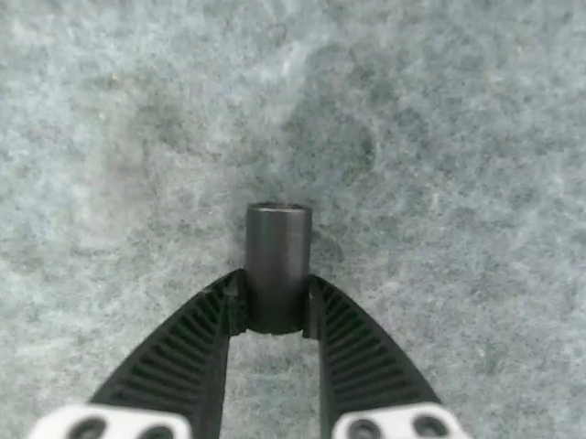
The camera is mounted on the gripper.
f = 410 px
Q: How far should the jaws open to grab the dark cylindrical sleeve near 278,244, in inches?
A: 0.7 in
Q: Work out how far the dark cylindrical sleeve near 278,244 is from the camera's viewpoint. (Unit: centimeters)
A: 11.4 cm
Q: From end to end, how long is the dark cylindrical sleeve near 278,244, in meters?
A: 0.037 m
